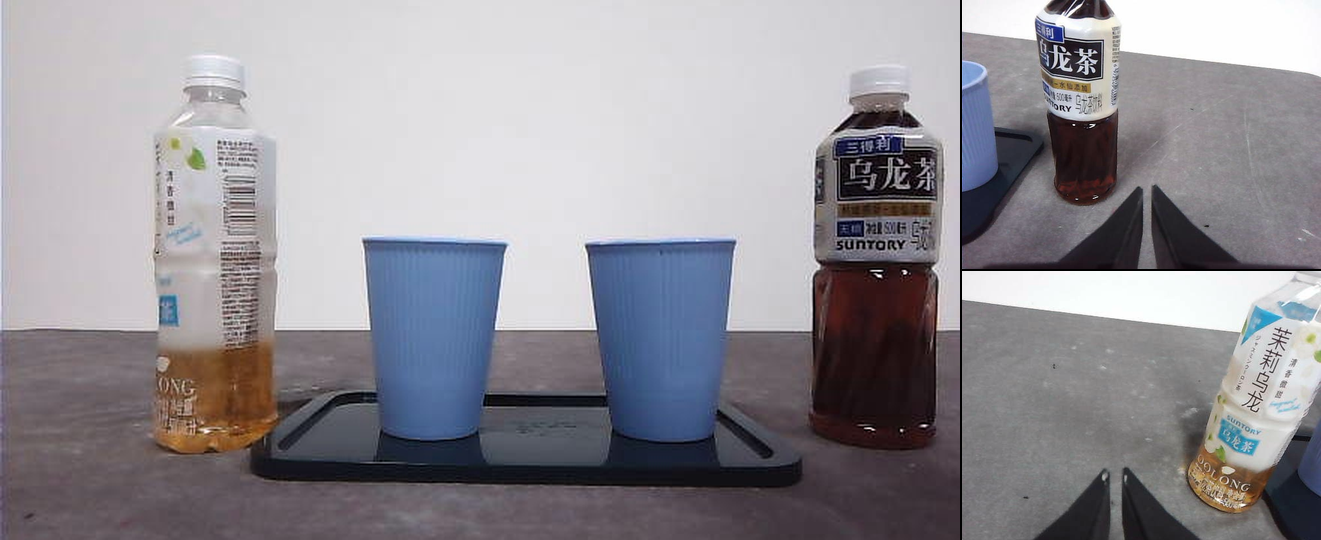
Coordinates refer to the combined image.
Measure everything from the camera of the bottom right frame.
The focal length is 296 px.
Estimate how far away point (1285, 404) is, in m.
0.19
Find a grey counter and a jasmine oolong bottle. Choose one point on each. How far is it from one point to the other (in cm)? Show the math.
Grey counter: at (1034, 413), depth: about 34.7 cm
Jasmine oolong bottle: at (1259, 399), depth: about 19.6 cm
Difference in the image plane: about 19.0 cm
Depth difference = 34.7 - 19.6 = 15.1 cm
Straight-line distance = sqrt(difference in the image plane^2 + depth difference^2) = sqrt(19.0^2 + 15.1^2) = 24.3 cm
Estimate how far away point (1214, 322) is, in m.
0.73
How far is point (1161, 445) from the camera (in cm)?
33.3
